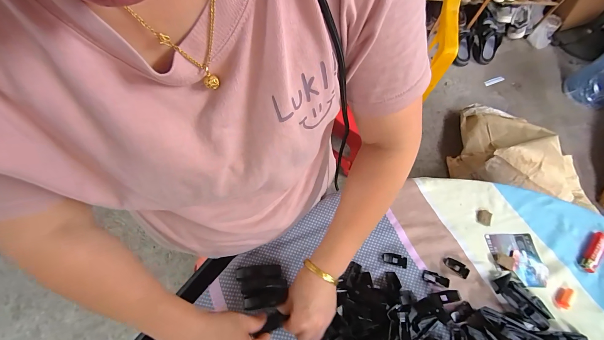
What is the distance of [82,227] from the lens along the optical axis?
29.2 centimetres

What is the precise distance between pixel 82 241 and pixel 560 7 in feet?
9.459

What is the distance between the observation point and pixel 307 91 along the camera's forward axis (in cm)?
20.6

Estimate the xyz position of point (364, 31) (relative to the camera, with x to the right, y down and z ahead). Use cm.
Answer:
(4.8, -10.7, 20.2)

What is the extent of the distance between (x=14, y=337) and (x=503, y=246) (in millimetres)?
1770

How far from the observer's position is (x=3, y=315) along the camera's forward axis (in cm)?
112.7

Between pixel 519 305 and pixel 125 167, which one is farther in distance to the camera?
pixel 519 305

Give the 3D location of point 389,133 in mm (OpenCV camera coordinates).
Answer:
(103, -43, 310)

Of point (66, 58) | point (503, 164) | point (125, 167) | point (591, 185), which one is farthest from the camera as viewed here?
point (591, 185)

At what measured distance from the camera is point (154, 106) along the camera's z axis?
0.615ft

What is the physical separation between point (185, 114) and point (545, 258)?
616 millimetres

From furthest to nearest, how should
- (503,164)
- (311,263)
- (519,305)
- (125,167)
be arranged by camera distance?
1. (503,164)
2. (519,305)
3. (311,263)
4. (125,167)

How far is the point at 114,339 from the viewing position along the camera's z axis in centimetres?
111.3

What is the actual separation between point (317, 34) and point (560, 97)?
2.389 m

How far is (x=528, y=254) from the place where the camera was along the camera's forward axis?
1.532 ft

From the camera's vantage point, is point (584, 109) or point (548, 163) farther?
point (584, 109)

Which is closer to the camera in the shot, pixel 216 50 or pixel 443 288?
pixel 216 50

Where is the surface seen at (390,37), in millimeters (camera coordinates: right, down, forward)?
(72, -107, 213)

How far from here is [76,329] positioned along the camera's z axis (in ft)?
3.617

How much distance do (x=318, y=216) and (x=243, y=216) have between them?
7.35 inches

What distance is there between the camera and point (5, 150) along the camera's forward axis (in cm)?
16.4

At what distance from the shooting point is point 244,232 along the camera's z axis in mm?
337

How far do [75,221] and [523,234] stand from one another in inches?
26.99
